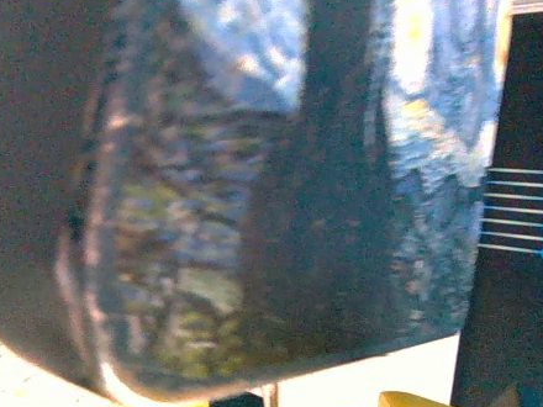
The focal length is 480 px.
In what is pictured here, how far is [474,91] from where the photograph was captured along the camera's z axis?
12.1 cm

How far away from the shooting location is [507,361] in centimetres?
63.2

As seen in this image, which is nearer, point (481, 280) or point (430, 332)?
point (430, 332)

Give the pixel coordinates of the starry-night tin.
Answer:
(262, 190)

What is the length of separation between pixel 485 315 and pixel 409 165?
2.145 ft

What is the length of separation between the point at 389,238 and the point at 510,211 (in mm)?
662

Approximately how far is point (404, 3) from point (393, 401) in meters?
0.068

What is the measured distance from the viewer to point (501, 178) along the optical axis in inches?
26.83

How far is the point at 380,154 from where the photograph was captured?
79 mm

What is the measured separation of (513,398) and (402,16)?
0.134 m

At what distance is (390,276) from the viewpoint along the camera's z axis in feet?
0.290

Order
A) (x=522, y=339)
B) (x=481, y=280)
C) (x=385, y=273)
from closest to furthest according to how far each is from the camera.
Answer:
(x=385, y=273) < (x=522, y=339) < (x=481, y=280)

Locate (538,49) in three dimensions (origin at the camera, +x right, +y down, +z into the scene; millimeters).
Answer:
(381, -219, 685)

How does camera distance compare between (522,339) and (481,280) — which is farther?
(481,280)

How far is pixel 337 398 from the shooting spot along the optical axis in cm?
27.1

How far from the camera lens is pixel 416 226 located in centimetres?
9.6

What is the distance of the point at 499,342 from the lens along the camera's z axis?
0.642m

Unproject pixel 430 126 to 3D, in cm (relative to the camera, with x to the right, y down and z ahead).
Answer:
(3.2, -1.6, 9.8)
